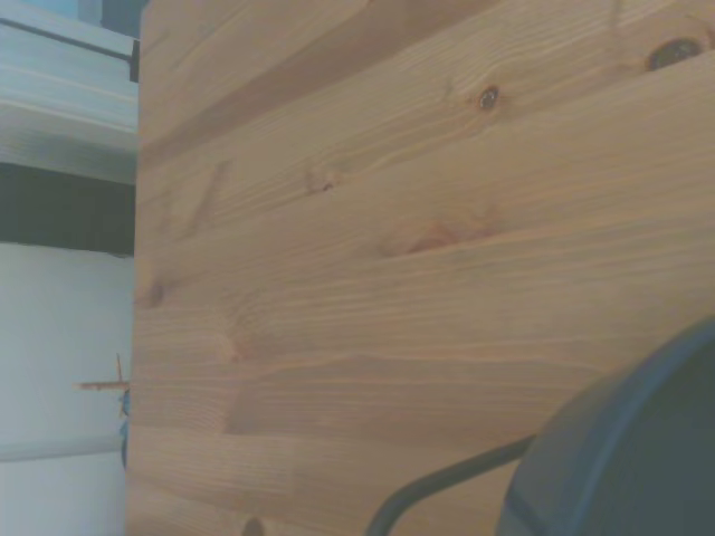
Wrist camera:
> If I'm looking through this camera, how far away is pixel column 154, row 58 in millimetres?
Roughly 579 mm.
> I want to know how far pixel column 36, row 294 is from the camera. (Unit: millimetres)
Around 2060 mm.
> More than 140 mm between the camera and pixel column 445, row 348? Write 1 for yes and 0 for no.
1
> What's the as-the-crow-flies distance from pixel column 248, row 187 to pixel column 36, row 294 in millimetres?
My estimate is 1839 mm.
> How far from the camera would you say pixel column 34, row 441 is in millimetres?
It's 2007 mm away.
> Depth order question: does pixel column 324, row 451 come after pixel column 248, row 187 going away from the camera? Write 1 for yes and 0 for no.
0
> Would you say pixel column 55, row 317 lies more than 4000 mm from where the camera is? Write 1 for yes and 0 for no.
0
